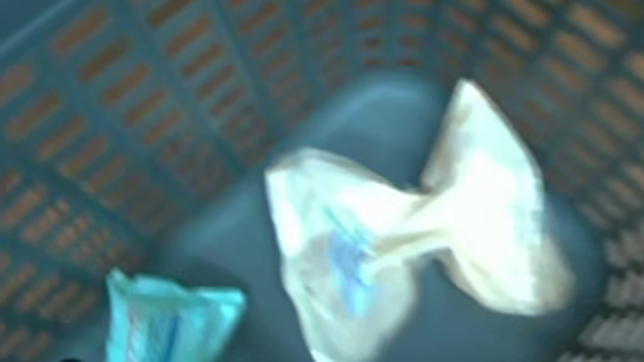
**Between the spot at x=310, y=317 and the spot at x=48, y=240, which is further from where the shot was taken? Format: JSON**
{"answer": "spot at x=310, y=317"}

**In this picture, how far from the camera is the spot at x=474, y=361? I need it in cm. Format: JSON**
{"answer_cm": 38.8}

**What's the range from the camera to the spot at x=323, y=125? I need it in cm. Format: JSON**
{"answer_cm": 44.3}

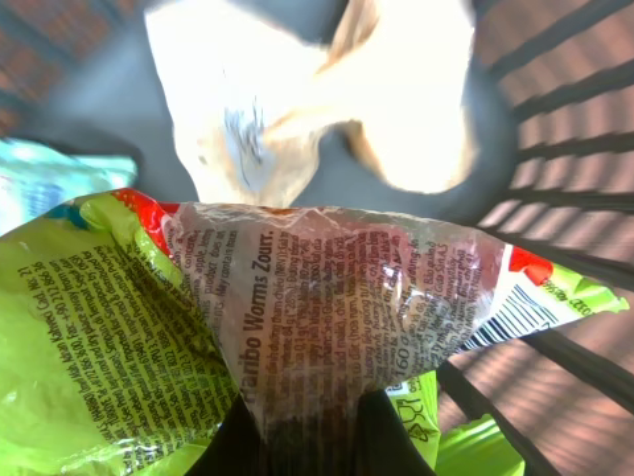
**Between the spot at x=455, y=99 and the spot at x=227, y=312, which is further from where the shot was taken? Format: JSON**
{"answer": "spot at x=455, y=99"}

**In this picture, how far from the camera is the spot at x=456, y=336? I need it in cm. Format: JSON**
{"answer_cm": 8.4}

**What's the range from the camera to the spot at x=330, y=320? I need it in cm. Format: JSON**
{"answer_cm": 7.5}

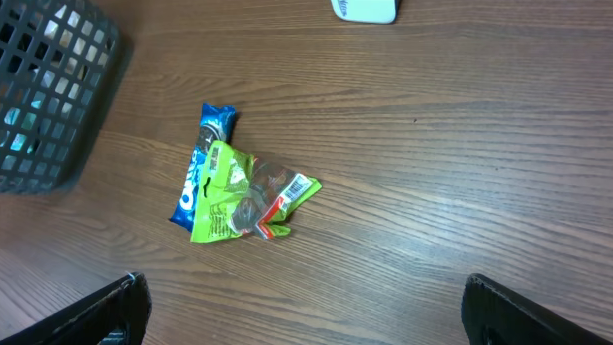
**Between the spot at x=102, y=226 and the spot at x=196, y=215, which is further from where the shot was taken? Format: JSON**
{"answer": "spot at x=102, y=226"}

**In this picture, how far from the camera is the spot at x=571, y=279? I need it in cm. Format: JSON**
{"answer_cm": 30.6}

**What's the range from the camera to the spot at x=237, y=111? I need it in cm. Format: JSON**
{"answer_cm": 50.7}

